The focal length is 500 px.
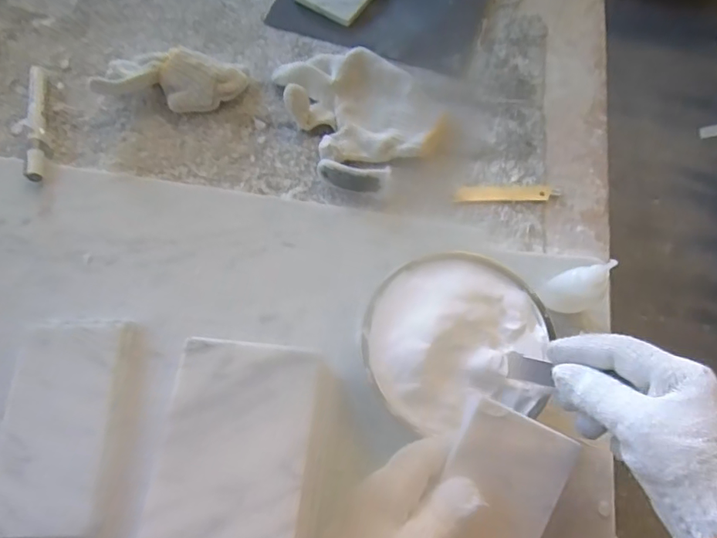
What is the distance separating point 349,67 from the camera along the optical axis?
0.519 meters

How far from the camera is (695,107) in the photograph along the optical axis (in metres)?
1.429

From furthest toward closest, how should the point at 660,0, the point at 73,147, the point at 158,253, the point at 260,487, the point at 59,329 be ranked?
the point at 660,0, the point at 73,147, the point at 158,253, the point at 59,329, the point at 260,487

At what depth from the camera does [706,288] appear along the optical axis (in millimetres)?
1324

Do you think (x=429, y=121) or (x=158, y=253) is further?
(x=429, y=121)

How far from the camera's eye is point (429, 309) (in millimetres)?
387

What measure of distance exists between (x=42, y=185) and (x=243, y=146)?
0.613 ft

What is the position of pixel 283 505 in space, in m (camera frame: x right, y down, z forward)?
(-0.038, 0.119, 0.252)

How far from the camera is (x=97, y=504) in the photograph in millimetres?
374

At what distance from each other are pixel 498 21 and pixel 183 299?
46.0 cm

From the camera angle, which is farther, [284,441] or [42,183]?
[42,183]

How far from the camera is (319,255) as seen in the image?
0.455 metres

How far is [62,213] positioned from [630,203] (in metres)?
1.444

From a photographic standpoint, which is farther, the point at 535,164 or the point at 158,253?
the point at 535,164

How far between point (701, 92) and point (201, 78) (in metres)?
1.544

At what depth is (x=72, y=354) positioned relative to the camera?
400mm

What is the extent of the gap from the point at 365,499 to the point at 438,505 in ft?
0.149

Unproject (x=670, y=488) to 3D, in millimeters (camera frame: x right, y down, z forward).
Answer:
(173, 122, 273)

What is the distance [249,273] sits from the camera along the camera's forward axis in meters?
0.447

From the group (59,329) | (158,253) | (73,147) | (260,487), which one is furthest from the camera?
(73,147)

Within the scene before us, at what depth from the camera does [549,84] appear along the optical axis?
0.542 metres

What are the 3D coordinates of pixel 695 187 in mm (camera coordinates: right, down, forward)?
(956, -232, 1394)

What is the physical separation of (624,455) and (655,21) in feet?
5.828
